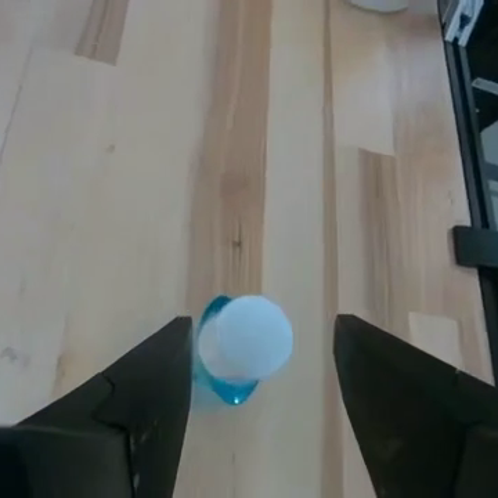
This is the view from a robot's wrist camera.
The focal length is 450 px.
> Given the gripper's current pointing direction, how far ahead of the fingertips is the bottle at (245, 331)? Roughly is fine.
~1 cm
